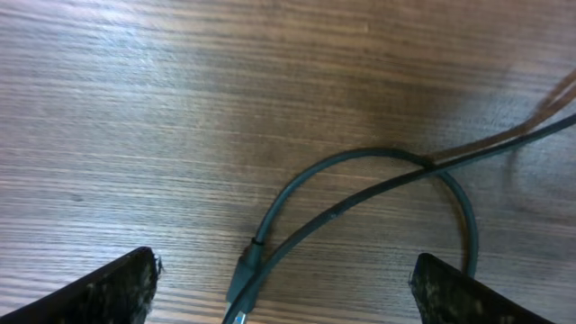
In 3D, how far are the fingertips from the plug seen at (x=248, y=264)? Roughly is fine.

2 in

